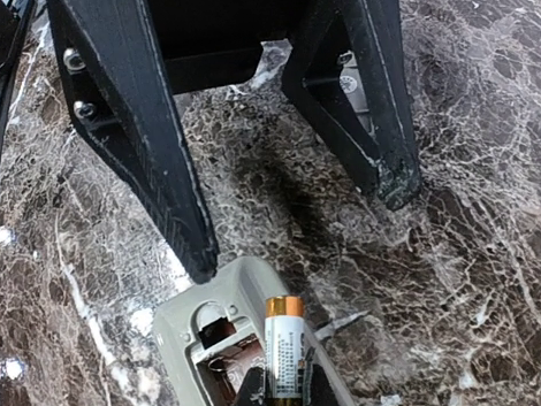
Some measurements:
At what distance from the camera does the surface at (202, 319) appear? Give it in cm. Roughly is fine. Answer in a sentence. The surface at (202, 319) lies at roughly 12cm from the camera.
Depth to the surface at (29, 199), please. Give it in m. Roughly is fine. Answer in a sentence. From the lens, the surface at (29, 199) is about 0.21m away.
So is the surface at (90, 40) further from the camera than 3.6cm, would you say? yes
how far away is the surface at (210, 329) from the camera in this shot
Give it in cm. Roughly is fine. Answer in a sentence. The surface at (210, 329) has a depth from the camera of 12cm.
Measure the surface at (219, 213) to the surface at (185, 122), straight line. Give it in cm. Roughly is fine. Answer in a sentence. In the real scene, the surface at (219, 213) and the surface at (185, 122) are separated by 6cm, point to point.
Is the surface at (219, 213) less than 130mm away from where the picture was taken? no
